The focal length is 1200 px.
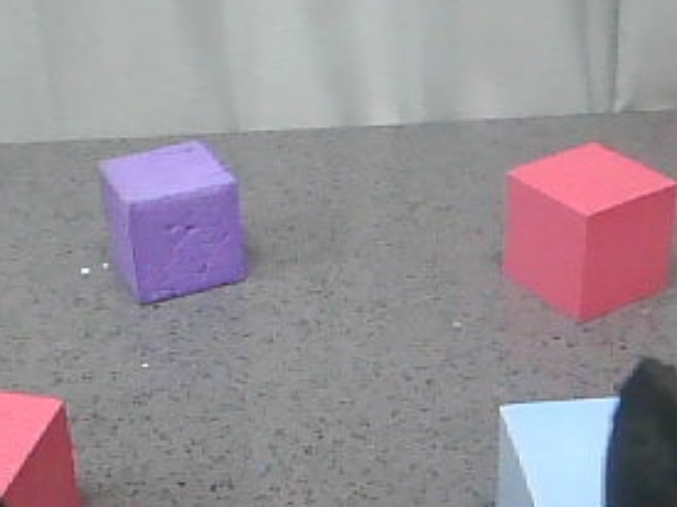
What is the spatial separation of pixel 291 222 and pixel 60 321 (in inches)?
6.07

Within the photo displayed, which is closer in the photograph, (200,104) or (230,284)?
(230,284)

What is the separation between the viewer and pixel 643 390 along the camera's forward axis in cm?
10.8

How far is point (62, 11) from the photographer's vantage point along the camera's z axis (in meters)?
0.78

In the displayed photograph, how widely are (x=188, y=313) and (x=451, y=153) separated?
0.24 m

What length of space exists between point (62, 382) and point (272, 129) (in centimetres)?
30.9

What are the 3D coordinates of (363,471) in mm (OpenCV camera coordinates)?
(10, 91, 506)

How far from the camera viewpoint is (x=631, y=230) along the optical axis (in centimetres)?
58.9

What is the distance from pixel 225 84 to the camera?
0.81 m

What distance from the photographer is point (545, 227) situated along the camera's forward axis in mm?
599

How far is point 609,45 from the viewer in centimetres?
81.2

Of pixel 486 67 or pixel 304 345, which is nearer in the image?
pixel 304 345

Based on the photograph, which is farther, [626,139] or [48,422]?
[626,139]

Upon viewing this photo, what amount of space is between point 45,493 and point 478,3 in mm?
473

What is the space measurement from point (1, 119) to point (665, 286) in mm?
452

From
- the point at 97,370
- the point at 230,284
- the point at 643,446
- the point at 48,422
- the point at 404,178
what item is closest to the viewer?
the point at 643,446

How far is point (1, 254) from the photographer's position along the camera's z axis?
0.68 meters

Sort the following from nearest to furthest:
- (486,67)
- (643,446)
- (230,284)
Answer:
1. (643,446)
2. (230,284)
3. (486,67)

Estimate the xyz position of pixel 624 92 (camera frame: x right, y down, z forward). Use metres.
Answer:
(0.193, -0.109, 0.820)

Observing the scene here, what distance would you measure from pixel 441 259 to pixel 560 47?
0.742ft

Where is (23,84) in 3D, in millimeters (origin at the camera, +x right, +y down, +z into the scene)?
(-210, -112, 803)

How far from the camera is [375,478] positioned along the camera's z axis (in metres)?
0.50

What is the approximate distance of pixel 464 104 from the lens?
0.83 m
